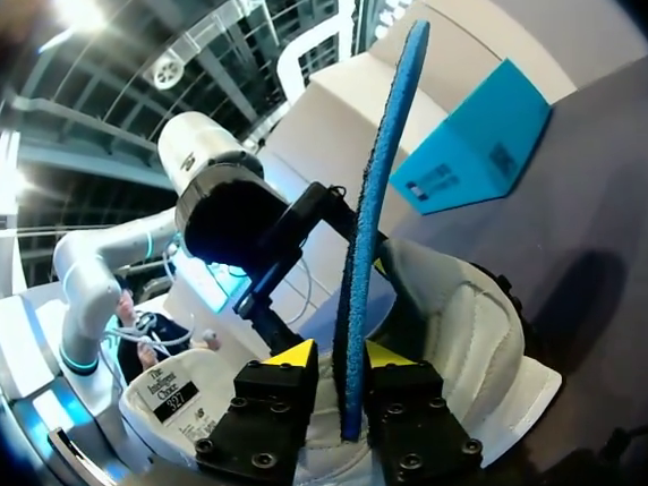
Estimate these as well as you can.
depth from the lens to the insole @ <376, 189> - 0.084 meters
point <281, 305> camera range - 2.133 meters
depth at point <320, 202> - 0.175 meters
